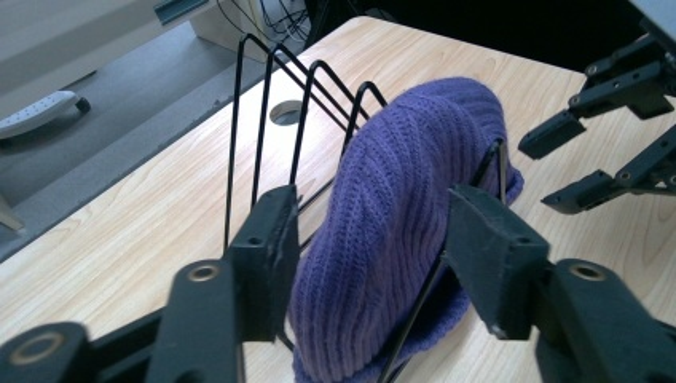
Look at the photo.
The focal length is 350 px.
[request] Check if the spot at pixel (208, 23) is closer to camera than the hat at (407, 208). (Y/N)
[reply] N
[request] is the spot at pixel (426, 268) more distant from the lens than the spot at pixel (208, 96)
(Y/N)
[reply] N
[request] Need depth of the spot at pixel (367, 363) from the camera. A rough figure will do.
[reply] About 0.19 metres
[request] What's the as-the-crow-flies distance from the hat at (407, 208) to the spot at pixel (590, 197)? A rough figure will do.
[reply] About 0.15 metres
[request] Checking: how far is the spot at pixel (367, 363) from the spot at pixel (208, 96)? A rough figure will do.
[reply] About 1.50 metres
